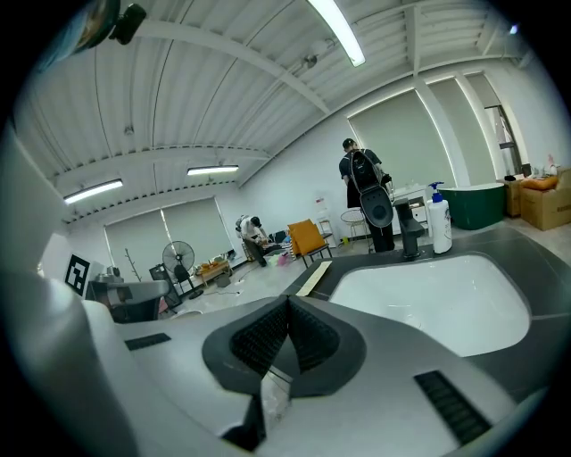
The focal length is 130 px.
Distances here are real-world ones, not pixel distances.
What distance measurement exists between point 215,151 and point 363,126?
309.2 cm

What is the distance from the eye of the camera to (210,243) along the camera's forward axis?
12.730 feet

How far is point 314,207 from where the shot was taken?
10.577ft

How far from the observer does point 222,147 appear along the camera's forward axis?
249.9 centimetres

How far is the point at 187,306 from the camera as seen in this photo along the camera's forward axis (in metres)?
2.330

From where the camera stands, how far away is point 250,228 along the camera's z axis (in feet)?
10.307

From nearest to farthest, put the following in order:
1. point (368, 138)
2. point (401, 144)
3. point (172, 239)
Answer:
1. point (401, 144)
2. point (368, 138)
3. point (172, 239)

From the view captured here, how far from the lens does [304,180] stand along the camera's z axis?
320.3 centimetres

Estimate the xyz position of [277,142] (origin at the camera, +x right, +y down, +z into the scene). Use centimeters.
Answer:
(-26.2, -226.1, 312.2)

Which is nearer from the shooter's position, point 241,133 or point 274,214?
point 241,133

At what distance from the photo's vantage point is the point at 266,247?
366.1cm

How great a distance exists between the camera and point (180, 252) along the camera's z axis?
2.854m

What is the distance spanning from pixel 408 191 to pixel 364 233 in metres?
1.221

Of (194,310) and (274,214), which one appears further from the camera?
(274,214)

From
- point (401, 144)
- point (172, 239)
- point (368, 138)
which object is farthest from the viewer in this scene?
point (172, 239)

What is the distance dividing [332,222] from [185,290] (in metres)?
4.315

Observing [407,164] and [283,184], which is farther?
[283,184]

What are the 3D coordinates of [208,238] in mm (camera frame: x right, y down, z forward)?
(-2501, 287, 3858)

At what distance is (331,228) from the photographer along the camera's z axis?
255.9cm

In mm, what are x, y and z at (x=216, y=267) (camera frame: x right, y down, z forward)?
(-1998, 1052, 3421)

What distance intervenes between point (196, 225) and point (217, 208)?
88.0 centimetres

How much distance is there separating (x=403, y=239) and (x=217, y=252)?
4.551 meters

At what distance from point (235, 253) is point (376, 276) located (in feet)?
14.799
